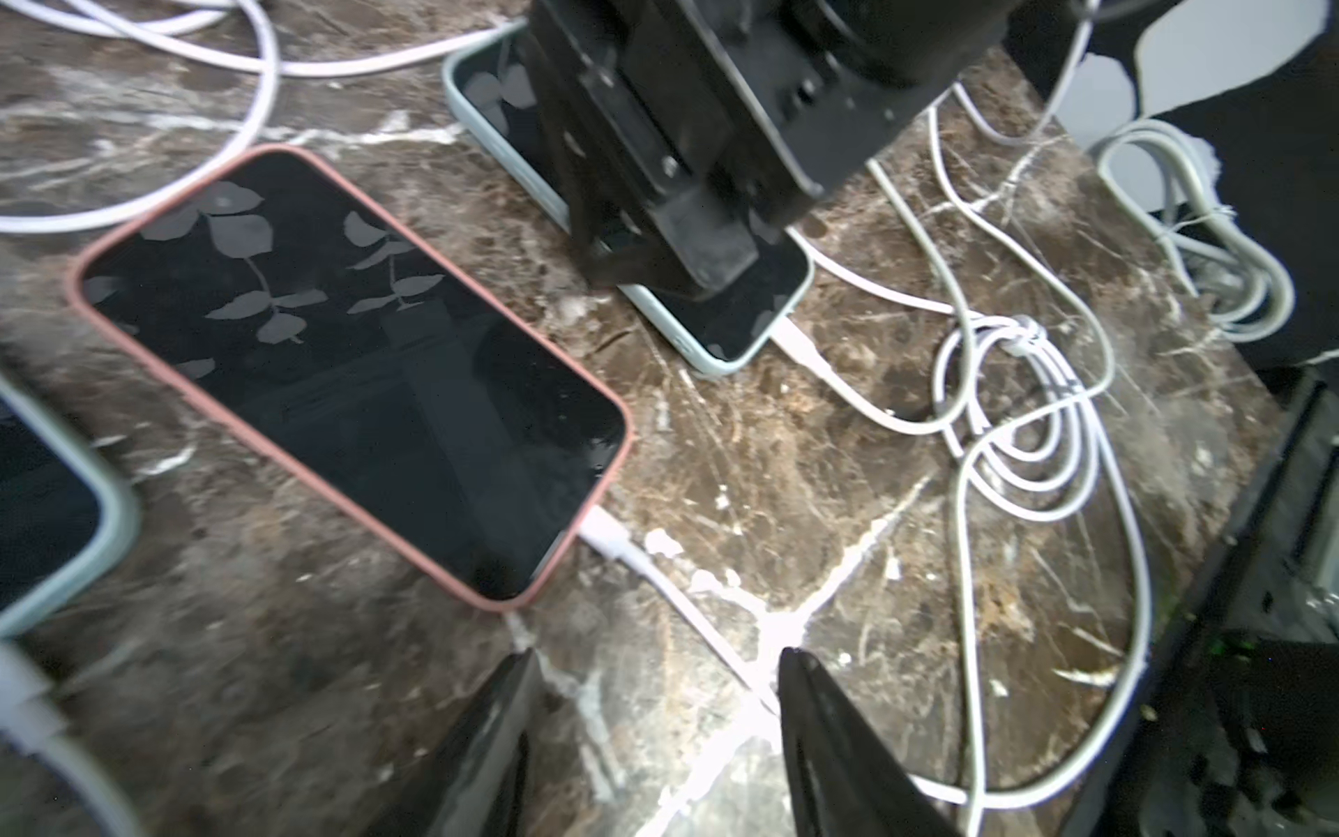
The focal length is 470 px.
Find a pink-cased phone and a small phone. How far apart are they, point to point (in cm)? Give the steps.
Pink-cased phone: pixel (137, 350), depth ≈ 12.8 cm
Small phone: pixel (276, 298), depth ≈ 14.2 cm
Offset across the image ≈ 3.2 cm
Depth offset = 14.2 − 12.8 = 1.4 cm
Straight-line distance = √(offset across the image² + depth offset²) = √(3.2² + 1.4²) = 3.5 cm
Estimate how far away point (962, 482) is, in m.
0.206
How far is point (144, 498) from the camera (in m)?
0.122
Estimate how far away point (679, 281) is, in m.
0.118
